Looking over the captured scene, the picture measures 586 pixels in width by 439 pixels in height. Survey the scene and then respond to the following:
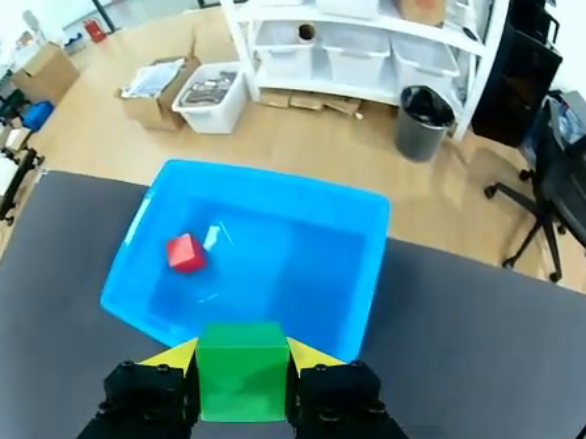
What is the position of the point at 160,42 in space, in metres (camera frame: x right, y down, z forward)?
(-1.140, -1.685, 1.972)

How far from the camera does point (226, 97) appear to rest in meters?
1.223

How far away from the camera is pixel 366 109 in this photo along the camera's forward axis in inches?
53.20

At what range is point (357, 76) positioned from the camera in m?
1.143

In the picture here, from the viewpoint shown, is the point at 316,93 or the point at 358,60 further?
the point at 316,93

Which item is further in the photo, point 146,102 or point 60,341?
point 146,102

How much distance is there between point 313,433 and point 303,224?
0.234 meters

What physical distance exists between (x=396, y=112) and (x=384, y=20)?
57.3 centimetres

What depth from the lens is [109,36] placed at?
8.313ft

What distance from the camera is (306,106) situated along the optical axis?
4.390ft

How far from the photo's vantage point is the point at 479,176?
3.623 ft

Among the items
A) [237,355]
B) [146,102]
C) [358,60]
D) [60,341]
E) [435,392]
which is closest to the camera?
[237,355]

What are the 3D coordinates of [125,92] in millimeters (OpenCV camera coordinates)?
(-908, -748, 1237)

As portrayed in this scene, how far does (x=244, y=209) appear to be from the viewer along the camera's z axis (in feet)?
0.989

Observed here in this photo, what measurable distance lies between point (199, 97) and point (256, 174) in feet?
4.393

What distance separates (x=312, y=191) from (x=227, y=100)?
1176 millimetres

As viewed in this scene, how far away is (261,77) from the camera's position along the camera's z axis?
1.317 m

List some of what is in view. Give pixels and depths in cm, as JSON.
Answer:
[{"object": "box", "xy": [258, 270], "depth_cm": 27.4}, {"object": "green cube", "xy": [241, 372], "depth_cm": 9.7}]
